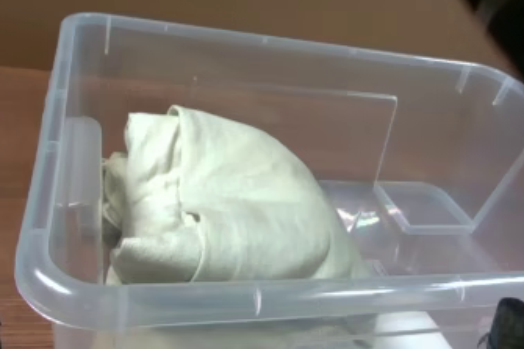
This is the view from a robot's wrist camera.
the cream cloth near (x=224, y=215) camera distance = 11 in
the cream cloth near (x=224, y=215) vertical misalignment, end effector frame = 3 in down
